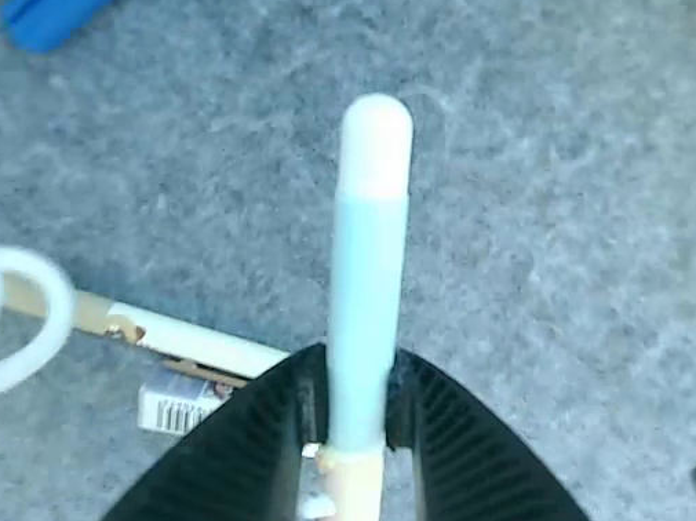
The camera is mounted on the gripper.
please estimate depth for point (x=659, y=487) -> 207 millimetres.
If you measured straight from point (x=159, y=255) to point (x=247, y=145) with a ruler, what would you get? -> 44 millimetres.
What's the depth of point (x=383, y=236) in this frame? -> 111 millimetres.
Is point (x=223, y=94) more than 300 millimetres from where the picture was taken? (Y/N) -> N.
